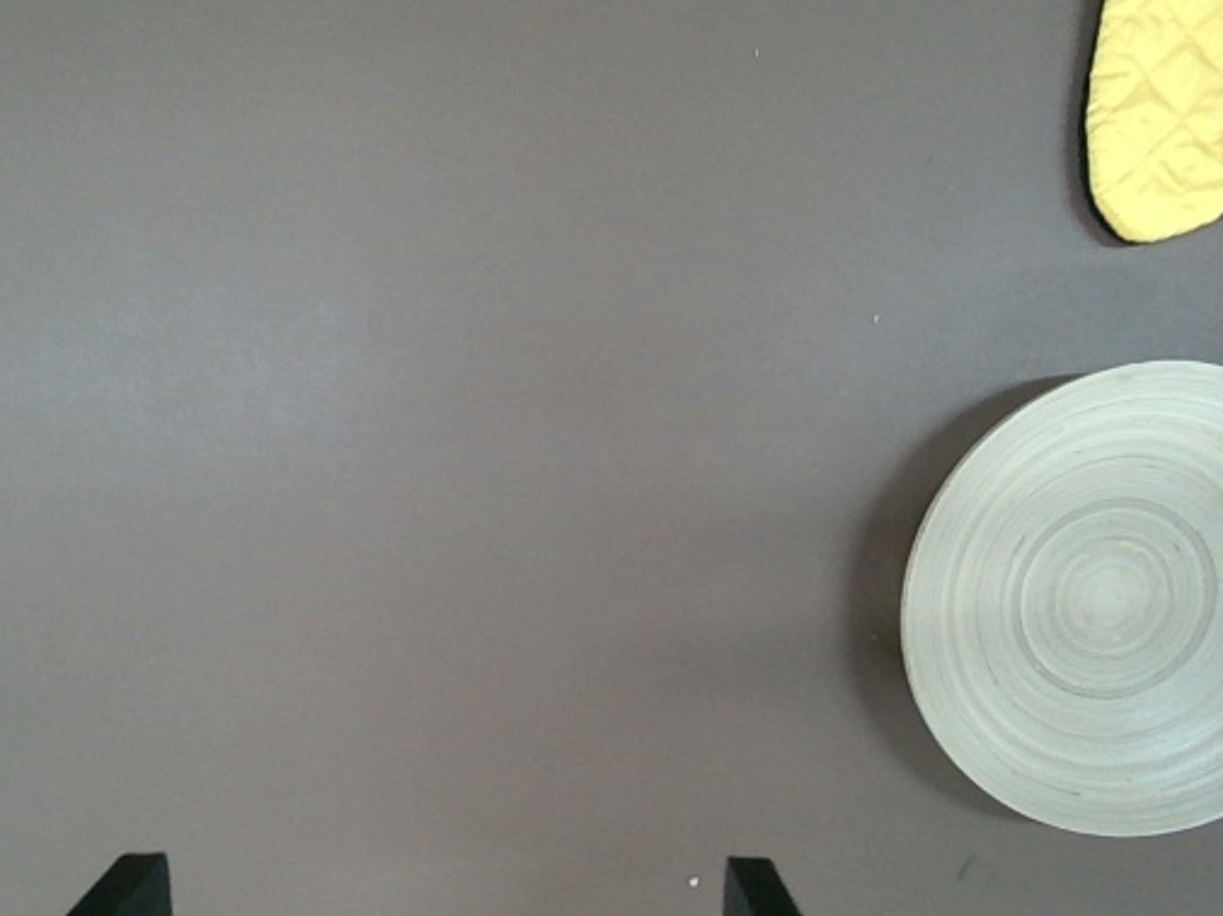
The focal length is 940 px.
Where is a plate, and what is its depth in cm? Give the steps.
Pixel: (1088, 590)
Opposite edges: (1087, 379), (1087, 832)
Size in pixels = 832 - 379 = 453 px
True size: about 28.6 cm
Distance from the camera = focal length * true size / size in pixels = 940 * 28.6 / 453 = 59.3 cm
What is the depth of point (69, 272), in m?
0.592
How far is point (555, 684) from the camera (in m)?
0.625
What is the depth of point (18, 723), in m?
0.631
